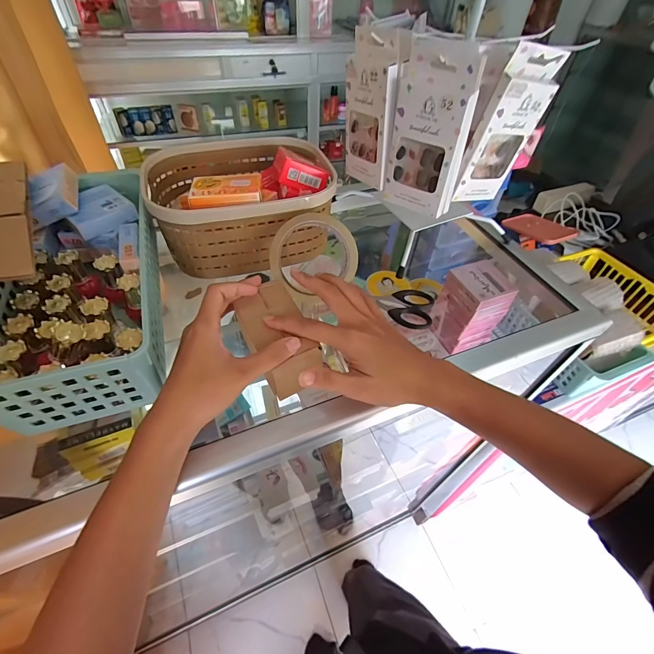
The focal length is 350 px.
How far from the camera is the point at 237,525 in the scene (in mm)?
928

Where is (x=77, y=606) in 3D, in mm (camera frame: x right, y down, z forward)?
(-149, 168, 208)

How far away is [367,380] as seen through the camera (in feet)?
0.949

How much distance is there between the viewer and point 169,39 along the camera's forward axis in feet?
4.472

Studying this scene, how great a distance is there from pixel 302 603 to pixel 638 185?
5.005 ft

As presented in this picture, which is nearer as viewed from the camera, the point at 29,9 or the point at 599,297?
the point at 599,297

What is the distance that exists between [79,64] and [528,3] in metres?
2.088

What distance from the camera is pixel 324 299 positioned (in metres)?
0.322

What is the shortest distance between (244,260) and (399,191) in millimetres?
196

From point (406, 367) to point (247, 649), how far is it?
1.151 m

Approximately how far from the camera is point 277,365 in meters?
0.293

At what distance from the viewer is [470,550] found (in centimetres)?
107.2

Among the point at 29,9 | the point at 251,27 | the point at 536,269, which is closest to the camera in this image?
the point at 536,269

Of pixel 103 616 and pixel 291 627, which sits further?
pixel 291 627

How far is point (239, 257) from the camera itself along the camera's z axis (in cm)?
41.3

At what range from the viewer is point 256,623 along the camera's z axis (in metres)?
1.014

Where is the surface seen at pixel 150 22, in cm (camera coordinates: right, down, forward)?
(-74.3, -128.7, 146.8)

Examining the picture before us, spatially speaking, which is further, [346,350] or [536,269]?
[536,269]

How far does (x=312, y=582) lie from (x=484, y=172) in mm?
1188

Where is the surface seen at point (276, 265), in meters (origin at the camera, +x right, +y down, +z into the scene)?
(-0.055, -0.067, 0.379)

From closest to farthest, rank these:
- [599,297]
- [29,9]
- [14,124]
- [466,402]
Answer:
[466,402]
[599,297]
[14,124]
[29,9]

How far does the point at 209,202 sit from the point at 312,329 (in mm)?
184

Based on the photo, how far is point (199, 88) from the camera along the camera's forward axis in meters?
1.457
